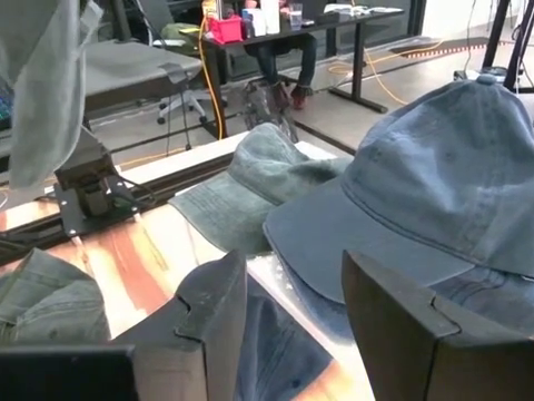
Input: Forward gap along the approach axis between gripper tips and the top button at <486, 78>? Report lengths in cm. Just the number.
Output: 19.9
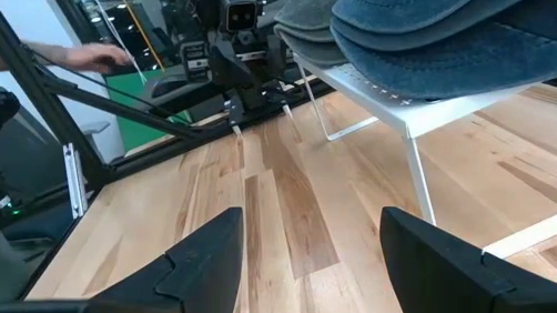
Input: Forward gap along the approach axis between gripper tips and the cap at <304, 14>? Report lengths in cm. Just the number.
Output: 29.7
